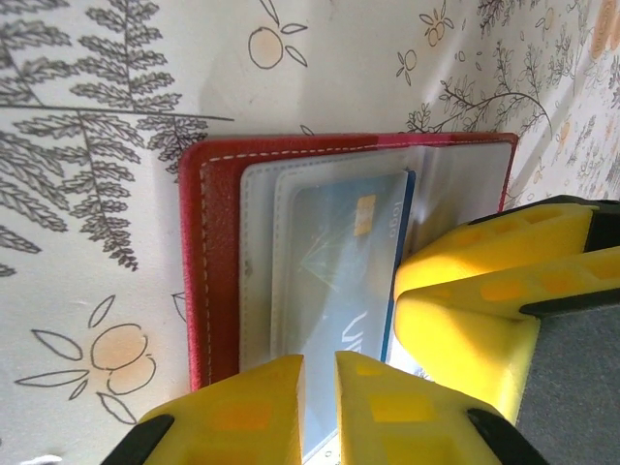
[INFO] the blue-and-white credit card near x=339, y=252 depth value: 4.2 inches
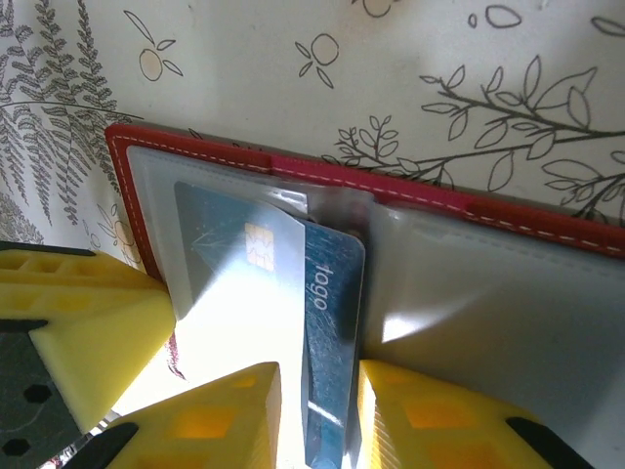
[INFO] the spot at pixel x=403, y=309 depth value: 3.2 inches
